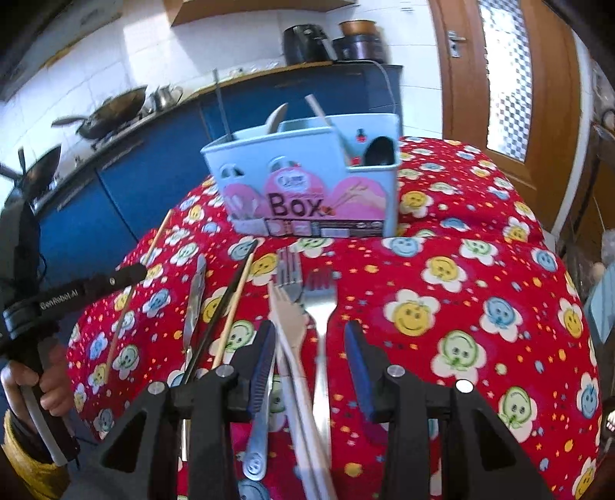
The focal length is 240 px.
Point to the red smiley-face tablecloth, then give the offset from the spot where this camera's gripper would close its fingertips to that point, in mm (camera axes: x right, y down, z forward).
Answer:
(461, 308), offset (110, -7, 14)

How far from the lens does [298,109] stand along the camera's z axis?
31.16 inches

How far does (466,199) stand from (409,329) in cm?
19.3

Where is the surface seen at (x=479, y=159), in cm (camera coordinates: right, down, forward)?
(30.8, -19.3, 30.9)

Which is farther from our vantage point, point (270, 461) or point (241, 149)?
point (241, 149)

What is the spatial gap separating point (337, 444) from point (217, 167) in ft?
0.83

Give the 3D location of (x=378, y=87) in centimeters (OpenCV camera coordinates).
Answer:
(39.3, -100.1, 98.5)

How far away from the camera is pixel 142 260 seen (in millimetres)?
279

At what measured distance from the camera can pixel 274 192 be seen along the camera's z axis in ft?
0.69

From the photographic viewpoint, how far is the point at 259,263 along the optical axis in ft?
0.73

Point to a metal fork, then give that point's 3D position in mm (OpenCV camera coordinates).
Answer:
[321,304], at (10, 27, 169)

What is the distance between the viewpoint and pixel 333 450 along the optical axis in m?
0.10

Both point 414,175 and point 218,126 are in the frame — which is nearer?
point 414,175

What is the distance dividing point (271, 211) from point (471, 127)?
4.676 feet

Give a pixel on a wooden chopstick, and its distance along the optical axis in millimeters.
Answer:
(234,288), 205 millimeters

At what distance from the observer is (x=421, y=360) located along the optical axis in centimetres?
12.7

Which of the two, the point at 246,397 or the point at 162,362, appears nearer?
the point at 246,397

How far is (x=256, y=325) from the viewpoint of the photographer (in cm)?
17.4

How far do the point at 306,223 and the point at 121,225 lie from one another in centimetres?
68.9

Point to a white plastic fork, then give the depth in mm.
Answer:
(290, 319), 164 mm

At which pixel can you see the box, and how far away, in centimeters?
(307, 180), 19.3 centimeters

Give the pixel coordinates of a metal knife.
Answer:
(196, 288)

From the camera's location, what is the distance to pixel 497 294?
0.462 feet
